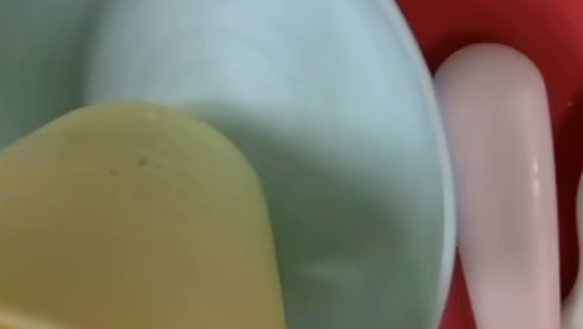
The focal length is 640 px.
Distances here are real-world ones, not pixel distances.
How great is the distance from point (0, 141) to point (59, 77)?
0.78 inches

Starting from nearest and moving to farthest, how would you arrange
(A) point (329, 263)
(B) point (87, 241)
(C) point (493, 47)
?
1. (B) point (87, 241)
2. (C) point (493, 47)
3. (A) point (329, 263)

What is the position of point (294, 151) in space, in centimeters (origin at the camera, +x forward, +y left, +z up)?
(14.1, -0.1, 0.3)

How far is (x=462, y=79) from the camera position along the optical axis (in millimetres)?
122

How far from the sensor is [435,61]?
0.423 feet

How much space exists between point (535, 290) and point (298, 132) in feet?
0.19

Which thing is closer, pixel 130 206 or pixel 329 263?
pixel 130 206

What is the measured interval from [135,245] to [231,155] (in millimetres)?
61

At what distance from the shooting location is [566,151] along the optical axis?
0.12m

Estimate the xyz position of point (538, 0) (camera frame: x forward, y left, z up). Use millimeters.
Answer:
(118, -46, 31)

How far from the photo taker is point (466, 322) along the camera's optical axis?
0.14 metres

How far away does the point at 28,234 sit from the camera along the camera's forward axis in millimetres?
70

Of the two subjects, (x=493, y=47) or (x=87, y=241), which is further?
(x=493, y=47)

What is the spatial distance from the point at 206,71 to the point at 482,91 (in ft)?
0.20

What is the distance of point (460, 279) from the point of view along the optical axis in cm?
14.2

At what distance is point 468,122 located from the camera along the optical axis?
123mm

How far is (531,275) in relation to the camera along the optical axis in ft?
0.42

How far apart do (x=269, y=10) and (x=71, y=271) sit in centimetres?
8.1

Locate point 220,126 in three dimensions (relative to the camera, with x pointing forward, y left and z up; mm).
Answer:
(146, 16, 9)

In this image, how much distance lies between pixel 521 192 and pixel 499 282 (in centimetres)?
2.0

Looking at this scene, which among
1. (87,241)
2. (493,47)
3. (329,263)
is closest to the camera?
(87,241)

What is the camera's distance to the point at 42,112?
0.486 feet

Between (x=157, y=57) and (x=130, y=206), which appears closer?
(x=130, y=206)
